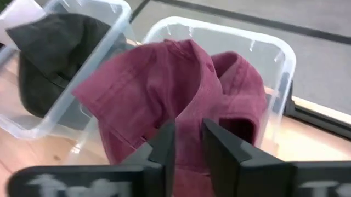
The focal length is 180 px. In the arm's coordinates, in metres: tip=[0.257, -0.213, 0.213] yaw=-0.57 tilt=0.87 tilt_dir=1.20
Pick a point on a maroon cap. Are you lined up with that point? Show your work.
Maroon cap: at (164, 93)
Spot straight below the gripper: (195, 135)
Gap right in the picture: about -0.034 m
Gap up in the picture: about 0.054 m
Picture right, in the arm's axes = (cos(yaw), sin(yaw)) = (cos(-0.57), sin(-0.57)) = (0.842, -0.540)
Picture up, in the arm's axes = (-sin(yaw), cos(yaw)) = (0.540, 0.842)
Move = gap right * picture right + gap up * picture up = -0.034 * (0.842, -0.540) + 0.054 * (0.540, 0.842) = (0.001, 0.064) m
Target = tip + move = (0.257, -0.213) + (0.001, 0.064) = (0.258, -0.149) m
Length of the move = sqrt(0.001^2 + 0.064^2) = 0.064 m
Lined up (within 0.02 m)? 0.064 >= 0.02, so no
